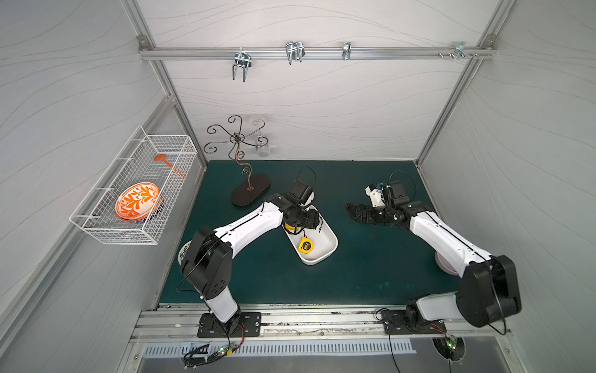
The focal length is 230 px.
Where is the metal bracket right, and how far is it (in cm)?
(459, 52), 78.5 cm
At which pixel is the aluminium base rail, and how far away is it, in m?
(151, 326), 0.757 m
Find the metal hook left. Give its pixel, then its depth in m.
(243, 59), 0.796 m
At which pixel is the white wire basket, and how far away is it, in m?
(135, 198), 0.647 m
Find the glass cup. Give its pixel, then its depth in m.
(263, 149), 1.027 m
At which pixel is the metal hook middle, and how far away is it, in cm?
(295, 50), 78.2 cm
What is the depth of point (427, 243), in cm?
56.8
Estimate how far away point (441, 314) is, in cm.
57.2
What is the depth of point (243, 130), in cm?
90.6
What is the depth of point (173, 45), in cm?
81.5
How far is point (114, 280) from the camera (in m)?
0.664
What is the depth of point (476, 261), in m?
0.449
